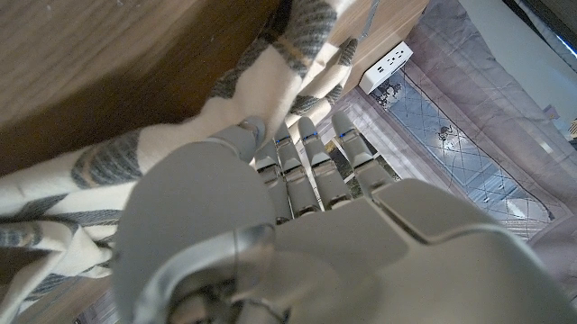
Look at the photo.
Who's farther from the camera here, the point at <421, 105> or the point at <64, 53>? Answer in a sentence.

From the camera's viewpoint, the farther of the point at <421, 105> and the point at <64, 53> is the point at <421, 105>.

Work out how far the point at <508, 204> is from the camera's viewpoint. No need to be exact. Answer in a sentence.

In camera coordinates, the point at <508, 204> has a depth of 0.54 metres.

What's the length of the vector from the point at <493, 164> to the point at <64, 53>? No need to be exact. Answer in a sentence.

In the real scene, the point at <493, 164> and the point at <64, 53> are separated by 0.85 metres, point to point.

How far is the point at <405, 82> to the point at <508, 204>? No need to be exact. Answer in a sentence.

A string stretched from the point at <405, 82> to the point at <508, 204> would measure 0.42 metres.

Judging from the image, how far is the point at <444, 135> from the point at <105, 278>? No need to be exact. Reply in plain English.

Straight-line distance, the point at <444, 135> to the point at <105, 278>: 1.07 metres.

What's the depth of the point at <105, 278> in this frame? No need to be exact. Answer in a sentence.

The point at <105, 278> sits 0.58 metres from the camera.

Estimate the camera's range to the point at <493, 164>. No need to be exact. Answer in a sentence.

Along the camera's viewing axis, the point at <493, 164> is 0.56 metres out.

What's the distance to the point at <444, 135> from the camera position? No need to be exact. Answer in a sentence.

In this image, the depth of the point at <444, 135> is roughly 0.60 metres.

